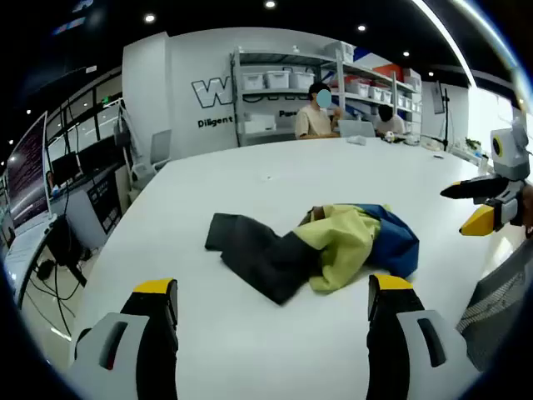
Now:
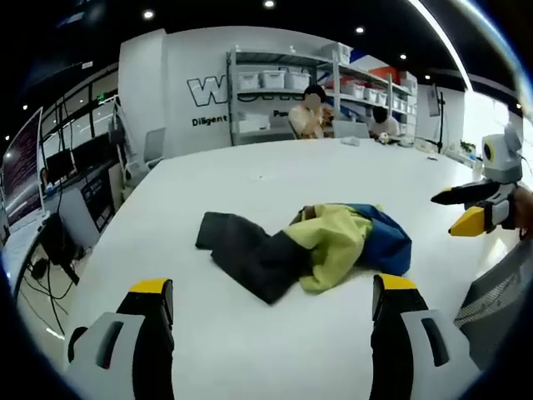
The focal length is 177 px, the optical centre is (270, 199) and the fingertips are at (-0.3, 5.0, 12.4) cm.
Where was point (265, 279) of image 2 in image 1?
[275, 280]
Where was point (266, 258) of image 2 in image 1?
[276, 259]
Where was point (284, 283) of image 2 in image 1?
[294, 284]
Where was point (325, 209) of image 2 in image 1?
[334, 210]
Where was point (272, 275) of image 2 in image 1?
[283, 276]
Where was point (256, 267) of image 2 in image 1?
[266, 268]
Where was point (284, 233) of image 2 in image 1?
[294, 234]
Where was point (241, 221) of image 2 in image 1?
[250, 222]
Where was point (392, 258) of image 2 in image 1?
[400, 258]
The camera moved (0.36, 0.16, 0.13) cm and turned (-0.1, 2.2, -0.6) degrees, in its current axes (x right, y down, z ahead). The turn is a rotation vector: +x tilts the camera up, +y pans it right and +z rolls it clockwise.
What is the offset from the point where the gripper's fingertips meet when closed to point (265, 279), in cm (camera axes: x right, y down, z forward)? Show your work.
Match in image 1: (275, 280)
Lens distortion: small
Without the rotation = (275, 280) rotated by (0.1, -2.2, 0.6) degrees = (267, 280)
Parallax in x = 267 - 265 = 2 px, too small to triangulate
Depth ~ 20.4 cm
Right of the camera ~ -0.6 cm
Down from the camera ~ 9.9 cm
Offset = (right, down, depth) - fingertips = (-0.6, 9.9, 20.4) - (-0.3, 5.0, 12.4) = (-0.3, 4.9, 8.0) cm
Between the fingers? no
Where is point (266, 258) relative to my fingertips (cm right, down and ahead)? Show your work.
Match in image 1: (276, 259)
Lens distortion: small
Without the rotation = (276, 259) rotated by (0.1, -2.2, 0.6) degrees = (269, 259)
Parallax in x = 269 - 266 = 3 px, too small to triangulate
Depth ~ 22.3 cm
Right of the camera ~ -0.6 cm
Down from the camera ~ 7.7 cm
Offset = (right, down, depth) - fingertips = (-0.6, 7.7, 22.3) - (-0.3, 5.0, 12.4) = (-0.3, 2.7, 9.9) cm
Between the fingers? no
